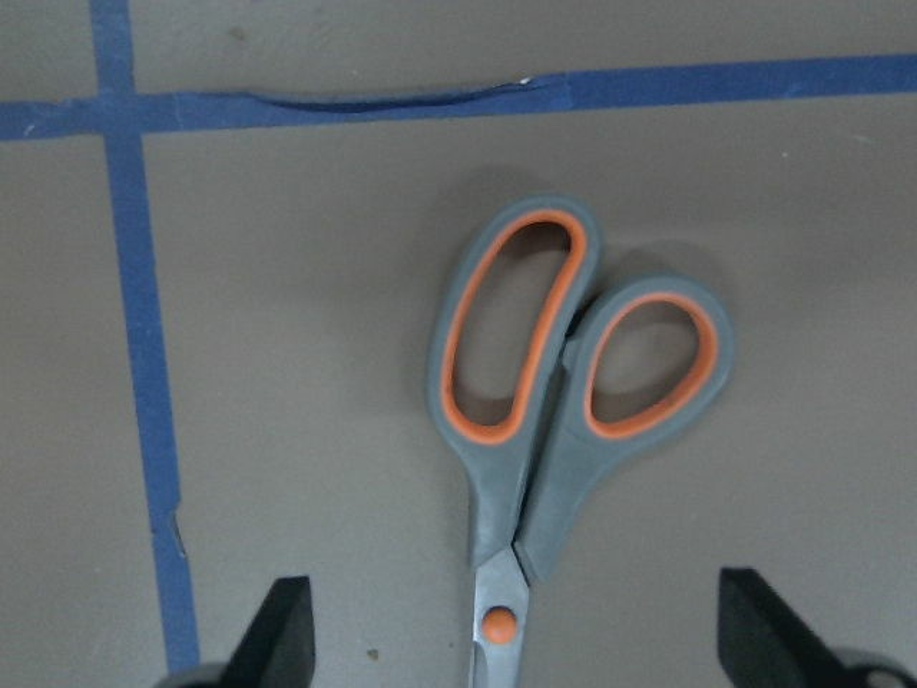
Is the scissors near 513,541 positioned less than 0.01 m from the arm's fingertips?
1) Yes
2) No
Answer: 2
